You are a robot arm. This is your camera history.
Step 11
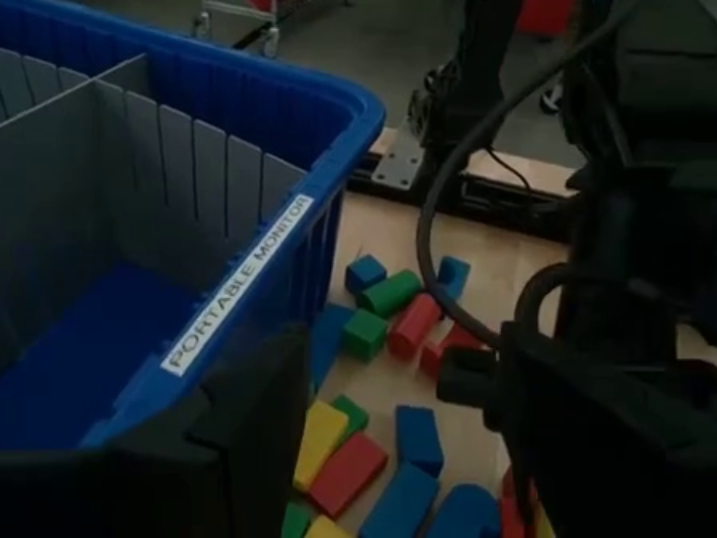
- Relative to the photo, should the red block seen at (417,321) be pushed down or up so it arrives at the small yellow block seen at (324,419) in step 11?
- down
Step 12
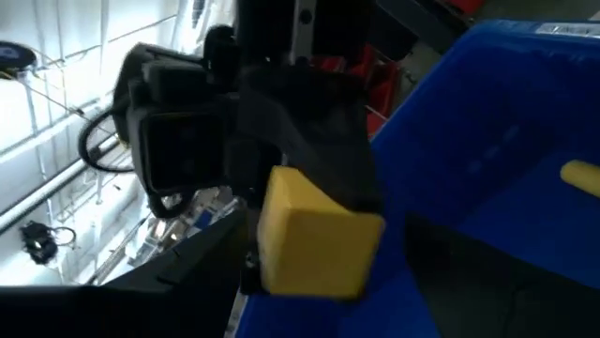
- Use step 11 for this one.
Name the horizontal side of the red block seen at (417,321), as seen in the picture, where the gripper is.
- left
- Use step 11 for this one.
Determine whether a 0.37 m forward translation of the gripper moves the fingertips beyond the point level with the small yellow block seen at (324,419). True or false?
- true
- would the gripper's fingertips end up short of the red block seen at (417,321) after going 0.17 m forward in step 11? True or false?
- true
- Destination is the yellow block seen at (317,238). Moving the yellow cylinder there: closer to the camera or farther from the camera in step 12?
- closer
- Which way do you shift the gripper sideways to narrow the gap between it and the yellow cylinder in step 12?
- right
